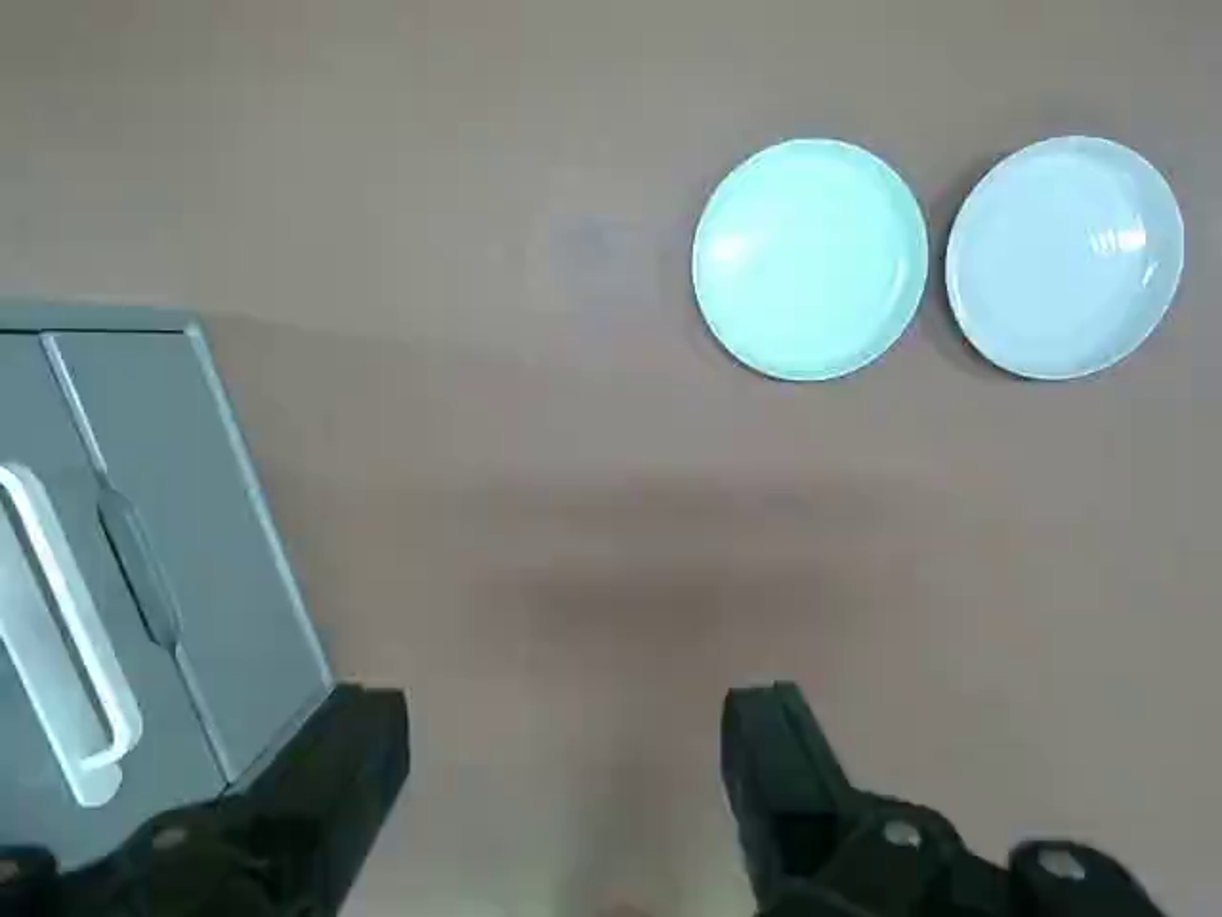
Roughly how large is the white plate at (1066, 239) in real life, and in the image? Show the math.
Real size ~ 18.5 cm
Edge pixels: (1065, 138), (1065, 377)
Size in pixels = 377 - 138 = 239 px
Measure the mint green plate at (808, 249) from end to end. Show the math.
Real size ~ 18.4 cm
Edge pixels: (810, 140), (810, 379)
Size in pixels = 379 - 140 = 239 px
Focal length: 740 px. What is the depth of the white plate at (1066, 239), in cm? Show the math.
Depth = focal length * real size / size in pixels = 740 * 18.5 / 239 = 57.3 cm
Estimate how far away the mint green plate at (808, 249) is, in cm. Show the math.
Depth = focal length * real size / size in pixels = 740 * 18.4 / 239 = 57.0 cm
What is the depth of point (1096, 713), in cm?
65.4
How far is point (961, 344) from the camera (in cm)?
60.2
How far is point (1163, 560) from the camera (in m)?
0.630
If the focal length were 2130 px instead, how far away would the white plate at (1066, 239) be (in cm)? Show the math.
Depth = focal length * real size / size in pixels = 2130 * 18.5 / 239 = 164.9 cm
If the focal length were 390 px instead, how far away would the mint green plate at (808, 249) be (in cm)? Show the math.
Depth = focal length * real size / size in pixels = 390 * 18.4 / 239 = 30.0 cm
